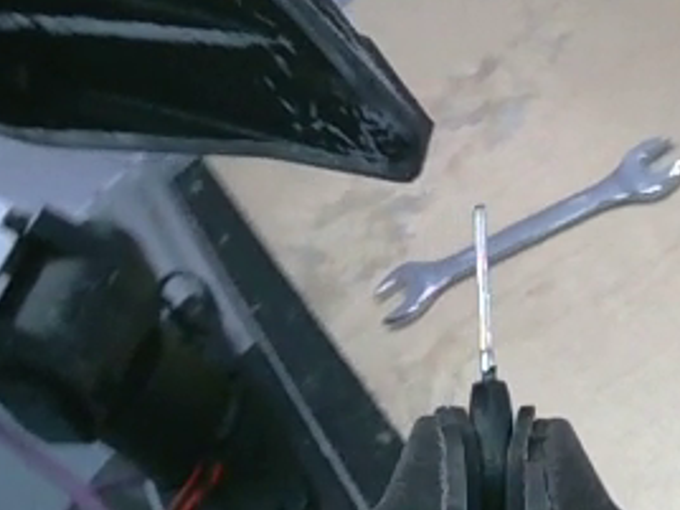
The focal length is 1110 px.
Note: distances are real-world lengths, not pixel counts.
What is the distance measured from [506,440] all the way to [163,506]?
1.559 feet

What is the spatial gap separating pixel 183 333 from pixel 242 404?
67 millimetres

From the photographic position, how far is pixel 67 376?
1.591 feet

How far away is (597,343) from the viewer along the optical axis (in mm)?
467

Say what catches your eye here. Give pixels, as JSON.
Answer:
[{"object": "key", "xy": [480, 282]}]

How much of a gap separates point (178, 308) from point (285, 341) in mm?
75

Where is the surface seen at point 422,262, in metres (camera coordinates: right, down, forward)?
(0.044, 0.004, 0.572)

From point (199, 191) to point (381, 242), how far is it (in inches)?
7.91

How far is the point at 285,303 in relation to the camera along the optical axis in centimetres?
62.9

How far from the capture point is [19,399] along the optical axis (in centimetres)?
49.7

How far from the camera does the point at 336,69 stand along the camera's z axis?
0.647 ft

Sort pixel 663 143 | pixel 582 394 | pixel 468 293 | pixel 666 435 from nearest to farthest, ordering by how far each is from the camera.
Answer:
1. pixel 666 435
2. pixel 582 394
3. pixel 663 143
4. pixel 468 293

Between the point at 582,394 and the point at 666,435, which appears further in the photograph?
the point at 582,394

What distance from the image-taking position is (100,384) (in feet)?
1.632

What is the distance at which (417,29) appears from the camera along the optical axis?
71.1 cm

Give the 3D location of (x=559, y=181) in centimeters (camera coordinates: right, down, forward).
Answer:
(11.0, -3.7, 54.1)

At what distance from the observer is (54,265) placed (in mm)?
495

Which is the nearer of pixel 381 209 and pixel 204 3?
pixel 204 3
